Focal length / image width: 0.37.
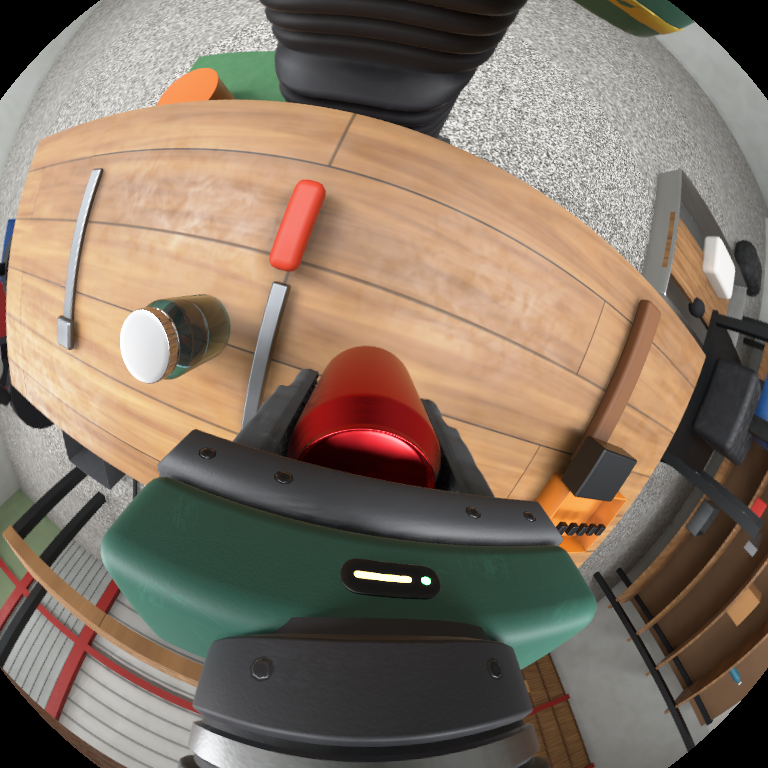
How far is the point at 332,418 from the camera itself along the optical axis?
10.0 centimetres

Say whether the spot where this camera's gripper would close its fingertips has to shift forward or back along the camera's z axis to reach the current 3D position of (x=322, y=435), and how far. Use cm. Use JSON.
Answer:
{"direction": "back", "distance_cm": 9.0}

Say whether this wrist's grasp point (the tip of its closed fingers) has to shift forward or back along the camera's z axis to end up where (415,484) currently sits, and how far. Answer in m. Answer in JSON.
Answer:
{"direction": "back", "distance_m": 0.079}

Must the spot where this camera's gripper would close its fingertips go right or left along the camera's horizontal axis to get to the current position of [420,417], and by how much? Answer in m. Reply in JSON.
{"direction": "right", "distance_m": 0.026}

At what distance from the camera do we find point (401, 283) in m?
0.334

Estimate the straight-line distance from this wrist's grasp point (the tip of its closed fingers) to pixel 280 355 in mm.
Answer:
215

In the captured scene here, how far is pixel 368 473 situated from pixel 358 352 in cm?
8.9

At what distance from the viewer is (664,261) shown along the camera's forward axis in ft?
3.102

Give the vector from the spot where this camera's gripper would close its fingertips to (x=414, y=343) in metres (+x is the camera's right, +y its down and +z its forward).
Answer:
(0.050, -0.062, 0.174)

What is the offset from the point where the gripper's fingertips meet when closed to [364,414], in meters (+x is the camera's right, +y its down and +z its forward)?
(0.005, -0.001, -0.085)

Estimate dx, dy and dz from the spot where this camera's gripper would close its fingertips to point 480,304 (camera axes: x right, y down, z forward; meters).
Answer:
(0.136, -0.113, 0.161)

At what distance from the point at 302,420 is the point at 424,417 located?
0.158ft

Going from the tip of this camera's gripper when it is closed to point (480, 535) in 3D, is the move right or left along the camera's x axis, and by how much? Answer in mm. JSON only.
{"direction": "right", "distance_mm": 36}

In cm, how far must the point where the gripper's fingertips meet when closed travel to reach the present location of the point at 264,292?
23.5

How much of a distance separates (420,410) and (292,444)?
0.054 m

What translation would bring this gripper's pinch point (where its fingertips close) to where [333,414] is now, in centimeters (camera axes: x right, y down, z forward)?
(-0.6, 0.0, -8.4)

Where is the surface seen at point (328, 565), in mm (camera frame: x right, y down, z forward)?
(-10, 33, 44)

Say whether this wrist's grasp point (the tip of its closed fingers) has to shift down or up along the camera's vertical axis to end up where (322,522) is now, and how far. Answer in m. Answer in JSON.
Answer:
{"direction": "down", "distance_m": 0.018}

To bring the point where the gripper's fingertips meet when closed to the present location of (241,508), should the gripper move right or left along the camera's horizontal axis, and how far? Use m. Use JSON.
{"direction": "left", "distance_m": 0.017}

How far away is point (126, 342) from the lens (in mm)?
210
